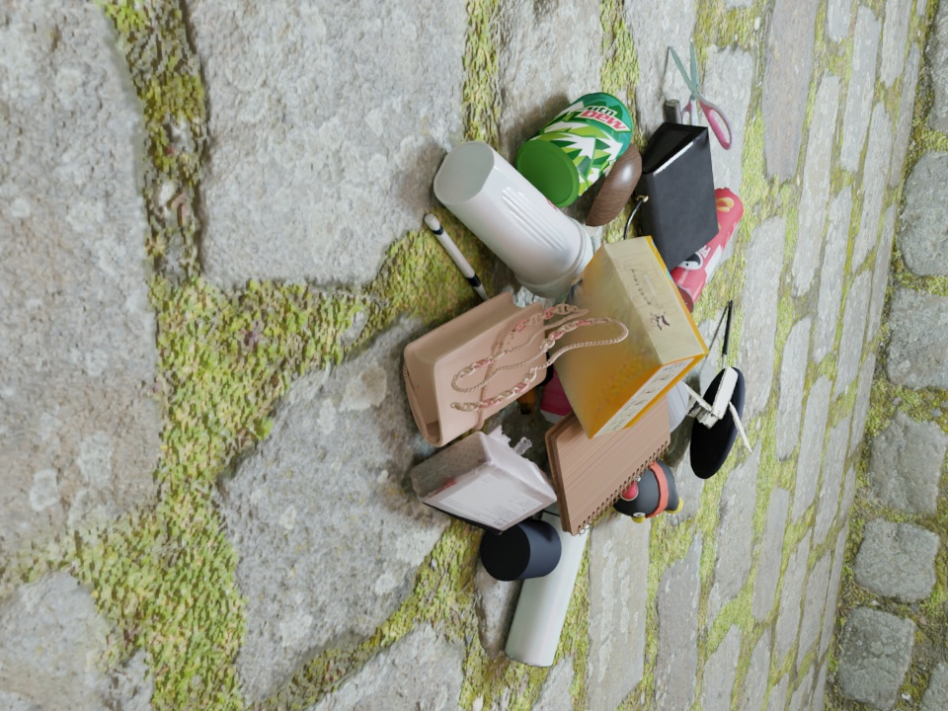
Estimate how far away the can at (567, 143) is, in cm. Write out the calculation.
Edge pixels: (534, 186), (624, 104)
True size across the view ≈ 13.8 cm
Size in the image = √((624 − 534)² + (186 − 104)²) = 122 px
Focal length ≈ 910 px
Depth = focal length × true size ÷ size in the image = 910 × 13.8 ÷ 122 = 102.9 cm
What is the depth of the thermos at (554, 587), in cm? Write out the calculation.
Edge pixels: (559, 516), (519, 662)
True size across the view ≈ 19.9 cm
Size in the image = √((559 − 519)² + (662 − 516)²) = 151 px
Depth = focal length × true size ÷ size in the image = 910 × 19.9 ÷ 151 = 119.9 cm
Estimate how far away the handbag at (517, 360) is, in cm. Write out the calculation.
Edge pixels: (423, 438), (622, 323)
True size across the view ≈ 22.7 cm
Size in the image = √((622 − 423)² + (438 − 323)²) = 230 px
Depth = focal length × true size ÷ size in the image = 910 × 22.7 ÷ 230 = 89.8 cm
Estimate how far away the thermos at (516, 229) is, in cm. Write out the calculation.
Edge pixels: (439, 166), (582, 273)
True size across the view ≈ 18.9 cm
Size in the image = √((582 − 439)² + (273 − 166)²) = 179 px
Depth = focal length × true size ÷ size in the image = 910 × 18.9 ÷ 179 = 96.1 cm
